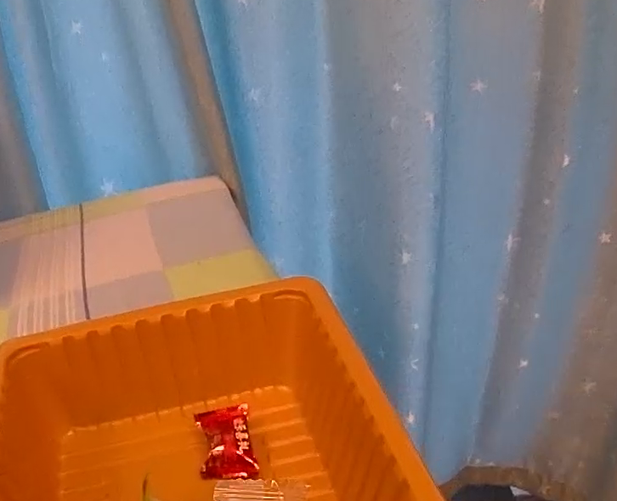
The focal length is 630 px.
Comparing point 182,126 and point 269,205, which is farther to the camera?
point 269,205

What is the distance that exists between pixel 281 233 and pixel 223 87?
22.8 cm

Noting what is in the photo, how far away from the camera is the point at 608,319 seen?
961mm

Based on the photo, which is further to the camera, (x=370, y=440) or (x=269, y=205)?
(x=269, y=205)

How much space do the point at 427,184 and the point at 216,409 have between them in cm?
51.9

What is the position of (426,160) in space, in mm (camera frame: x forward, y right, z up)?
(802, 149, 118)

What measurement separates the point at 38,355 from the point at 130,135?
526 mm

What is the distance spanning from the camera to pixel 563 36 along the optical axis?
76.3 centimetres

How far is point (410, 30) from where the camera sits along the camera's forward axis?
73.0cm

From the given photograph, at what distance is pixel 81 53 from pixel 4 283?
1.193 feet

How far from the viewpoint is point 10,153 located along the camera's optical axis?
737 millimetres

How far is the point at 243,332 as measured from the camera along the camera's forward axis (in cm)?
40.7

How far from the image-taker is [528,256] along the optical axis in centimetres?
94.2

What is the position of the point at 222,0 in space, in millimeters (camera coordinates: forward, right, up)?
(736, -97, 310)

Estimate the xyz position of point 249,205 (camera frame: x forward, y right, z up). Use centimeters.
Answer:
(86.1, -7.8, 6.1)

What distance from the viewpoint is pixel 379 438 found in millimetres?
290

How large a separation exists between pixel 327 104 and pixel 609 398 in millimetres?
691

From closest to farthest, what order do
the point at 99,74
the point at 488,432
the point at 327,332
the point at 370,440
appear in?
the point at 370,440 → the point at 327,332 → the point at 99,74 → the point at 488,432

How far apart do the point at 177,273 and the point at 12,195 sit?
332 millimetres

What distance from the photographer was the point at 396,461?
0.272m

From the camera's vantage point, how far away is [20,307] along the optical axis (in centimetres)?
53.5

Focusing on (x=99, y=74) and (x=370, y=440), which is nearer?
(x=370, y=440)

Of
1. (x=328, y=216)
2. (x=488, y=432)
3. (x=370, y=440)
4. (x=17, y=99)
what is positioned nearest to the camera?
(x=370, y=440)
